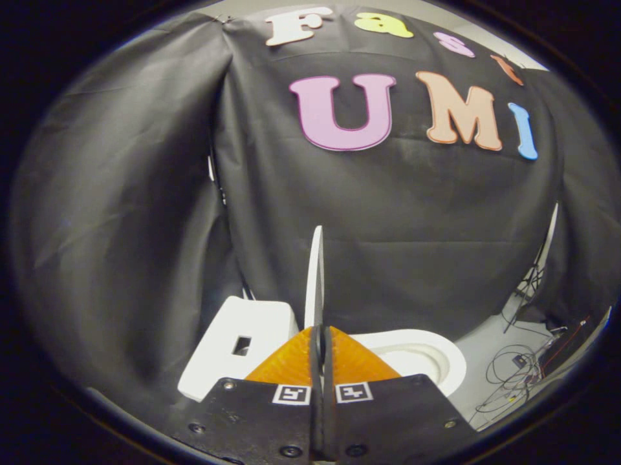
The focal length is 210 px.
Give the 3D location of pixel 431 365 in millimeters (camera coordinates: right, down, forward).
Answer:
(326, 425, 380)

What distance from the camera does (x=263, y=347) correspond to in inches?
13.22

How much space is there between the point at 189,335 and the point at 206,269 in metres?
0.197

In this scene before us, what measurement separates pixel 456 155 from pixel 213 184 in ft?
2.480

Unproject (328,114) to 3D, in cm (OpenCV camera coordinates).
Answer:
(4.5, -40.4, 52.4)

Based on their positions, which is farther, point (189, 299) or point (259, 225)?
point (259, 225)

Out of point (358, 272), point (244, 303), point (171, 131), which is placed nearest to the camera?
point (171, 131)

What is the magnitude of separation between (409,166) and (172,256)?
0.688 m

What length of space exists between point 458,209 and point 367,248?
0.348 metres

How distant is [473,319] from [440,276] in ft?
1.352

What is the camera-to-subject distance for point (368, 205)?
59.6 cm

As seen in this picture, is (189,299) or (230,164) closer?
(189,299)

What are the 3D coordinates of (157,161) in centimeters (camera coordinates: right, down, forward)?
(-34.4, -18.1, 34.0)

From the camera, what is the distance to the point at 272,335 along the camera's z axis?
0.375m

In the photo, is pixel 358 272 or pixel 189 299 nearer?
pixel 189 299

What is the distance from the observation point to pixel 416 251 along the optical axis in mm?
615

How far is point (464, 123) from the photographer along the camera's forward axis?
44.2 centimetres

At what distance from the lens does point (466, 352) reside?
53.2 cm

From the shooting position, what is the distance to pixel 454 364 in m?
0.333

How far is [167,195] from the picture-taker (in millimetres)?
386

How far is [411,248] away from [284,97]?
2.280 feet

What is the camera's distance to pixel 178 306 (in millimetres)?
374

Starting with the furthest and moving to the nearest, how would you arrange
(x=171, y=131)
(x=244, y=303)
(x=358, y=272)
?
(x=358, y=272) → (x=244, y=303) → (x=171, y=131)
